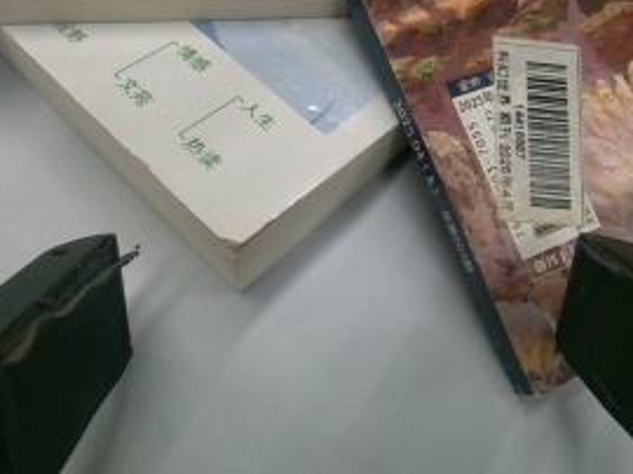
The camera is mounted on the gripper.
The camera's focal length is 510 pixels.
1. Sanity check: how long is the barcode at <547, 73> really? Write numbers in words.
Three centimetres.
